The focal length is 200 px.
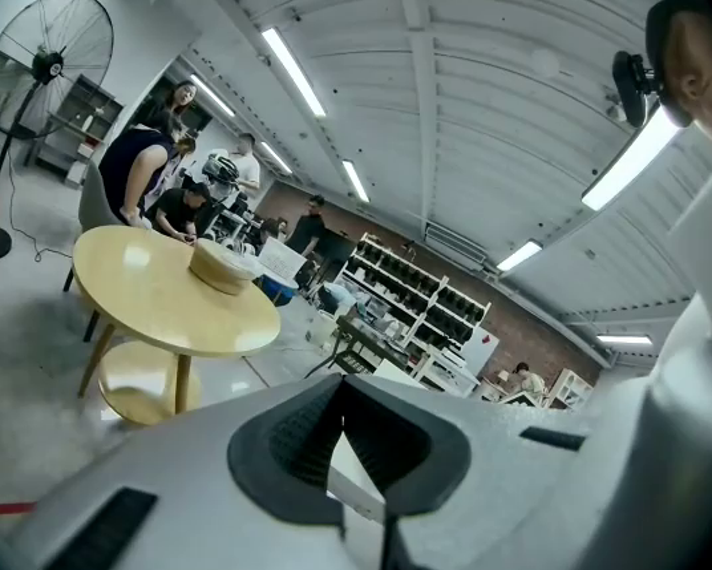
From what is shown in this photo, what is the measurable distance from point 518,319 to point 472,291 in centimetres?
120.7

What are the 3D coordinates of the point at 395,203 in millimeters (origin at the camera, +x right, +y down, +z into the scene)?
(889, -1798, 4259)

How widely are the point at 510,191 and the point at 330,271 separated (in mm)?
3864

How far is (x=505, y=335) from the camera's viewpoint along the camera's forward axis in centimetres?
370.3

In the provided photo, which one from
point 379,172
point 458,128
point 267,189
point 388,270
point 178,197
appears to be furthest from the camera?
point 267,189

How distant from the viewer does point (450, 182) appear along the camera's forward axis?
102.24 inches

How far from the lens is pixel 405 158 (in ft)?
8.791

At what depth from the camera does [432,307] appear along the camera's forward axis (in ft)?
12.491

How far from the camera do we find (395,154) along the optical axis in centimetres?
271.8

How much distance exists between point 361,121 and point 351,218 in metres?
2.690

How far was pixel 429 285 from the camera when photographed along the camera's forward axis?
391.0cm

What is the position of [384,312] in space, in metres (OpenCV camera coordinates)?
(0.581, 0.566, 4.045)

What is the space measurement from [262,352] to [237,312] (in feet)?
4.407

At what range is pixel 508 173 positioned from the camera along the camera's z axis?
1.801 metres

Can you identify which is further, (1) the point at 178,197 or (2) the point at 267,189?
(2) the point at 267,189

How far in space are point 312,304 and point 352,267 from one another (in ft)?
3.945

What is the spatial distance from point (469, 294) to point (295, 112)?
4.875 metres

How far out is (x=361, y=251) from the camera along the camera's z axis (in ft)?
14.463

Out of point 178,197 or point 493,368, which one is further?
point 493,368

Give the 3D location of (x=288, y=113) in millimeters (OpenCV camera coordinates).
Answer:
(-1165, -3138, 2838)

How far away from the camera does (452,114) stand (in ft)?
5.127

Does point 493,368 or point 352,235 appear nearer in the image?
point 493,368

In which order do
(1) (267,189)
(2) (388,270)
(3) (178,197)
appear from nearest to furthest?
1. (3) (178,197)
2. (2) (388,270)
3. (1) (267,189)
